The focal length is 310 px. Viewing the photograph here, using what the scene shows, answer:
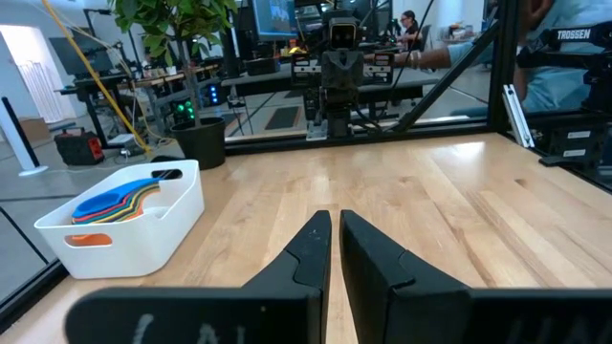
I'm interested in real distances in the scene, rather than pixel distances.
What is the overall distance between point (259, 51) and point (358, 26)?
0.76 meters

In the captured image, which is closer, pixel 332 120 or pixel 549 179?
pixel 549 179

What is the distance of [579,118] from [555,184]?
0.35 metres

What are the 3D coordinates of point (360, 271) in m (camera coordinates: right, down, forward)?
(0.014, 0.025, 0.080)

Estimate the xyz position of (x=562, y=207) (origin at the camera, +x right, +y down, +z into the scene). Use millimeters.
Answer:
(340, 44, 410)

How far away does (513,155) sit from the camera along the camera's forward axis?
1.921 feet

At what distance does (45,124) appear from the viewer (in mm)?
4712

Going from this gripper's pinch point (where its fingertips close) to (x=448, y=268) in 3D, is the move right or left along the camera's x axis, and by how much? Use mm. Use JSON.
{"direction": "right", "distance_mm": 141}

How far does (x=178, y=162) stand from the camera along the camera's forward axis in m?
0.52

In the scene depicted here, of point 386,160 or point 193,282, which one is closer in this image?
point 193,282

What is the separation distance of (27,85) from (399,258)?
6.27 m

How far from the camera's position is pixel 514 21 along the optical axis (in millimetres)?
629

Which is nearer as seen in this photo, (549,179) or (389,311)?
(389,311)

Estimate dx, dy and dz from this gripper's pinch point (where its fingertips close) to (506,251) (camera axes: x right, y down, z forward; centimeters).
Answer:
(21.2, 6.7, 23.5)

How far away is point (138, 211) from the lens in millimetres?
406

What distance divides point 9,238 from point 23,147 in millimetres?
2198

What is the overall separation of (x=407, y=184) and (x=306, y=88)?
251mm

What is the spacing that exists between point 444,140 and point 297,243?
0.71m

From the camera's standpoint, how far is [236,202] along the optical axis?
1.772ft

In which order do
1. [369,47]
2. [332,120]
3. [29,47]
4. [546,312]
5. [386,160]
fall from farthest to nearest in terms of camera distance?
[29,47]
[332,120]
[386,160]
[369,47]
[546,312]

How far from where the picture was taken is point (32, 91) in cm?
457.9

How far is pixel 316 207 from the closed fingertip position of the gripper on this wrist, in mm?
381

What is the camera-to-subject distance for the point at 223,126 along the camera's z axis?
0.71m

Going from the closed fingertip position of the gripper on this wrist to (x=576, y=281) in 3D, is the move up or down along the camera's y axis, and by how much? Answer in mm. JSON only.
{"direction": "down", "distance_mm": 84}

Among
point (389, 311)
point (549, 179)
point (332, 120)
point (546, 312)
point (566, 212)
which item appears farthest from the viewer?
point (332, 120)

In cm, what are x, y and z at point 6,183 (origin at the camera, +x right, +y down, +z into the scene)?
(-364.0, 10.7, 369.0)

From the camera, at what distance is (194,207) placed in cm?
48.3
